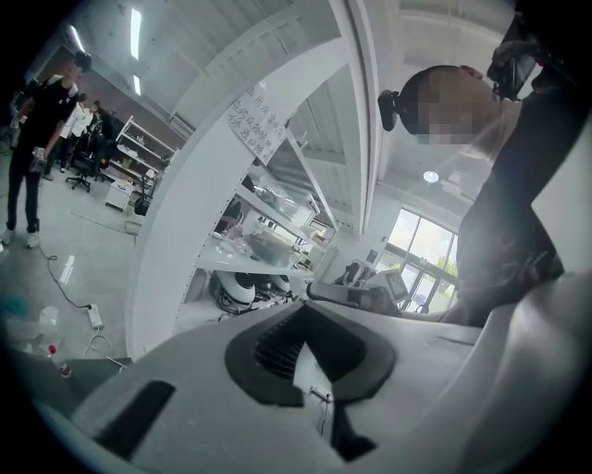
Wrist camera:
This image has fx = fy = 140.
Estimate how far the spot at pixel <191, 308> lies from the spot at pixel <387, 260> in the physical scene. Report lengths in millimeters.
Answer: Roughly 5575 mm.
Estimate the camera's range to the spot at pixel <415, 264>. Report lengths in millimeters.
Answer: The depth is 4223 mm.
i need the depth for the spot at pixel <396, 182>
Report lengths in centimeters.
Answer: It's roughly 452.0 cm from the lens.
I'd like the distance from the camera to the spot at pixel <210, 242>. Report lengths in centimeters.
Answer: Approximately 93.0 cm.
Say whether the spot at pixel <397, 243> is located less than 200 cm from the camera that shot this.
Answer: no
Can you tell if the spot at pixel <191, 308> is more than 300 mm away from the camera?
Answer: yes
